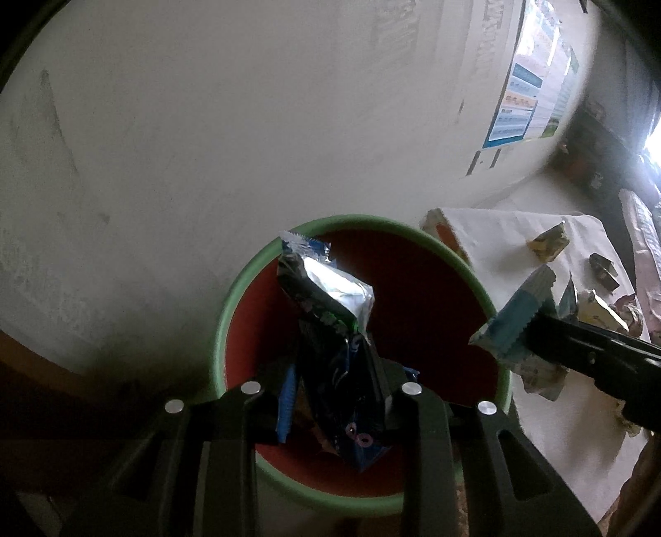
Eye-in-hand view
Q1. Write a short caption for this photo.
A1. A gripper holds a crumpled wrapper over a green-rimmed bin.

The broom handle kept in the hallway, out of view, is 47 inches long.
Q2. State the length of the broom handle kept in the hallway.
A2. The broom handle is 47 inches long.

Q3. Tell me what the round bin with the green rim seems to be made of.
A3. It seems to be made of plastic.

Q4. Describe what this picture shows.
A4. A black gripper holds a dark, shiny crumpled wrapper over a round bin with a green rim and red interior, next to a white-covered surface with more crumpled wrappers and a pale wall with a poster.

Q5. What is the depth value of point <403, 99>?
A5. 11.6 inches

